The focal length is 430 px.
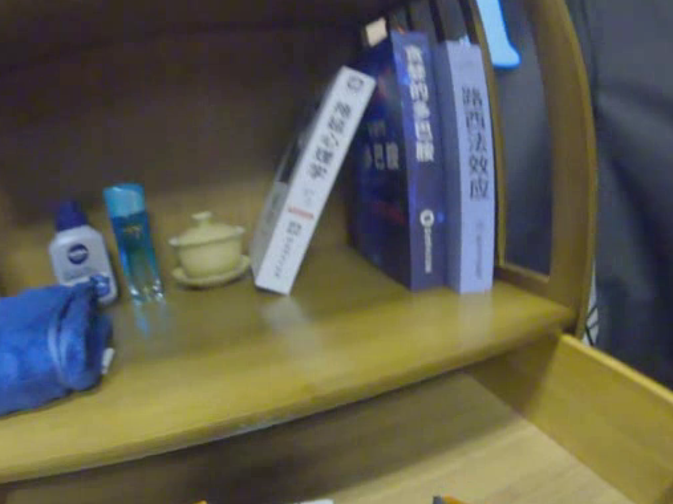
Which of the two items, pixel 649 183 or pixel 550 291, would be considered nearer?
pixel 550 291

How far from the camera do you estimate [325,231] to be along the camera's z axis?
22.71 inches

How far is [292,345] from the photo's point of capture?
0.956 feet

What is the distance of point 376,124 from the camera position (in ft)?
1.32

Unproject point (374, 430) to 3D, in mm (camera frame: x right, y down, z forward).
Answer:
(34, 171, 336)

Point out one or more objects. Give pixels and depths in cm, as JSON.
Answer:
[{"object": "slim blue bottle", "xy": [133, 238], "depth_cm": 41.4}, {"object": "saucer", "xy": [213, 280], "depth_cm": 43.0}, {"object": "blue cap", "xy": [69, 215], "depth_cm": 40.1}]

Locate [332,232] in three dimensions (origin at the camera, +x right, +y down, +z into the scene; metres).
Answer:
(-0.005, -0.030, 0.579)

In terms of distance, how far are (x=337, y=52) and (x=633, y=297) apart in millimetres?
970

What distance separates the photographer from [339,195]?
0.57 metres

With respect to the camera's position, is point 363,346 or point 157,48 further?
point 157,48

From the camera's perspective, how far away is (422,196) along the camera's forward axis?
36.4 cm

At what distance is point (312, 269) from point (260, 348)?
193 millimetres

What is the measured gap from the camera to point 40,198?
0.43 metres

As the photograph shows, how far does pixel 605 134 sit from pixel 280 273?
970 mm

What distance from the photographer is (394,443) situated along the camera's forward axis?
318mm

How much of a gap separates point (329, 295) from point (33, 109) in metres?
0.44

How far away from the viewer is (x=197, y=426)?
202 mm
